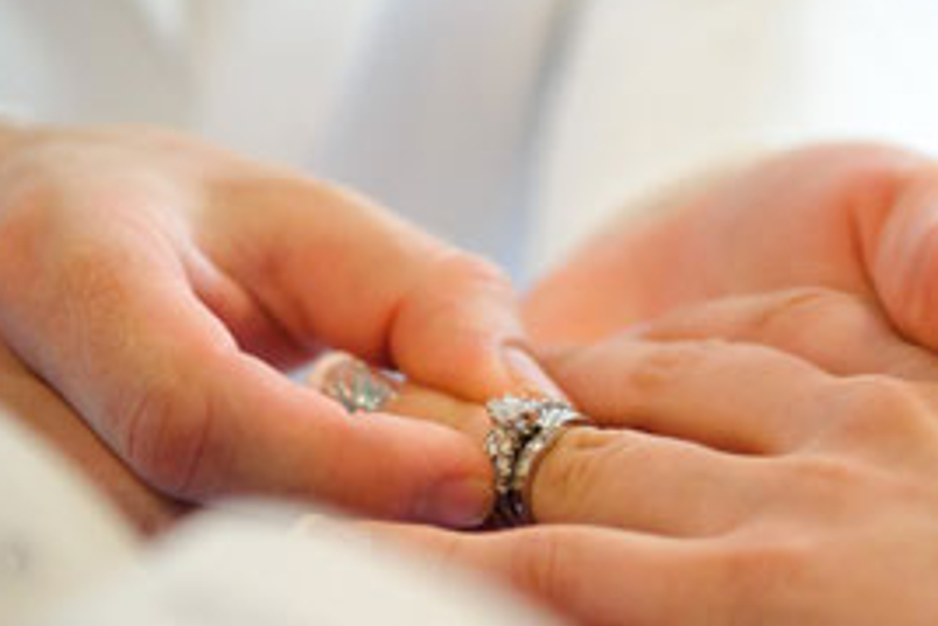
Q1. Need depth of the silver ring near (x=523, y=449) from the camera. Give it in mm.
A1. 353 mm

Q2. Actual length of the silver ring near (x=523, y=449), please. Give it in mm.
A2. 22 mm

